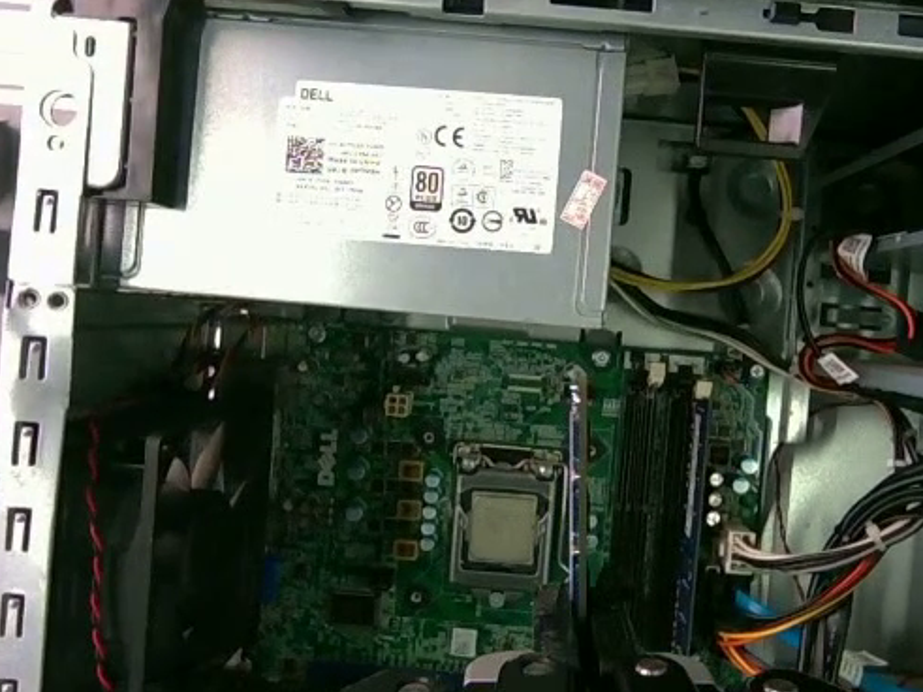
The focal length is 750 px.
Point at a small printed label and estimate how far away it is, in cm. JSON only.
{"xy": [587, 192], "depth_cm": 20.2}
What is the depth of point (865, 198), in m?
0.300
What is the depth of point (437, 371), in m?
0.345
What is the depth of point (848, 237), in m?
0.291
